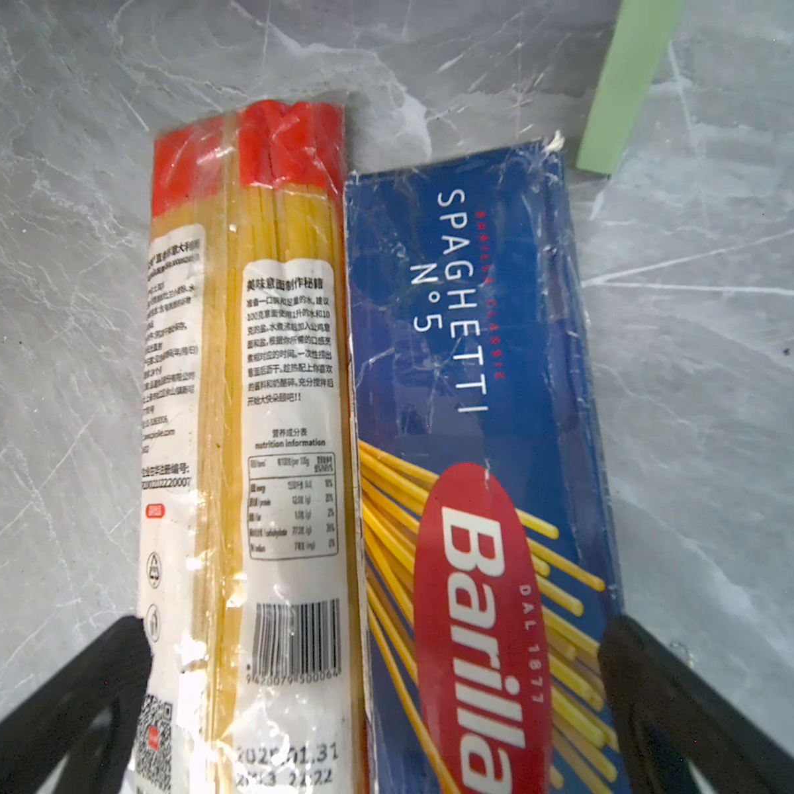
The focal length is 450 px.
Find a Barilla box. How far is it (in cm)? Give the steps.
Pixel: (489, 541)
Endpoints: (359, 478), (603, 467)
Apparent size = √((603 − 359)² + (478 − 467)²) = 244 px
Real size ≈ 6.8 cm
Depth = focal length × real size / apparent size = 450 × 6.8 / 244 = 12.5 cm
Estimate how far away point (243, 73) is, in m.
0.212
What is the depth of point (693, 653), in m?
0.135
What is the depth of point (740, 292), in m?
0.150
